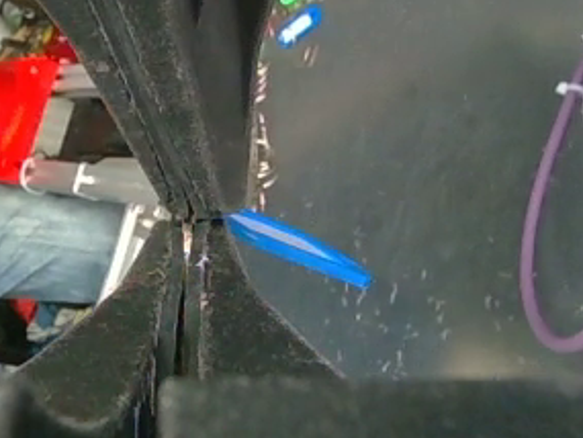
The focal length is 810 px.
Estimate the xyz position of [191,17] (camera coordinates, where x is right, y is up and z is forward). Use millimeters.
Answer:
(-15, 30, 117)

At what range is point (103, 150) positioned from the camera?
847 millimetres

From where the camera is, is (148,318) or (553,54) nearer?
(148,318)

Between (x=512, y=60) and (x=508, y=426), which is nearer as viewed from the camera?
(x=508, y=426)

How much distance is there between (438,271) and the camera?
549mm

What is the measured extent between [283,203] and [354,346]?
5.51 inches

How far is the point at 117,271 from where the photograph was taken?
2.548ft

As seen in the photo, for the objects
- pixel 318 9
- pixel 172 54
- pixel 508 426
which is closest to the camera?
pixel 508 426

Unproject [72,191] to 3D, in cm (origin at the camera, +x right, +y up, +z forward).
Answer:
(-23.2, 2.9, 83.8)

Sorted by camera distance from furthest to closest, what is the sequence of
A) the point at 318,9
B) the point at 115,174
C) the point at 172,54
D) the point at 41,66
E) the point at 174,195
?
the point at 41,66
the point at 115,174
the point at 318,9
the point at 174,195
the point at 172,54

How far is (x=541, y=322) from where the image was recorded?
1.581 feet

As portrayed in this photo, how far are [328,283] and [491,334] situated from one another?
13.6 cm

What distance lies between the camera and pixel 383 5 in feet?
2.126

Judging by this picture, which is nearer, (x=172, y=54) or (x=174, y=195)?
(x=172, y=54)

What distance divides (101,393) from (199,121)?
0.060m

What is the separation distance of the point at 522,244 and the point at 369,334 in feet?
0.412

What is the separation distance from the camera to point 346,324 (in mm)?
587

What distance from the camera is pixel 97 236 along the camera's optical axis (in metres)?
0.874

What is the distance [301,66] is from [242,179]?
0.562 m

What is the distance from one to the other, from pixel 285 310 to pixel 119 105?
1.686 ft

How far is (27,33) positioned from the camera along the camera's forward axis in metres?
2.103

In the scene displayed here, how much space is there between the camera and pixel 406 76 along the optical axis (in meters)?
0.612

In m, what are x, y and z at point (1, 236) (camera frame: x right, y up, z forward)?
(-0.339, -0.021, 0.921)
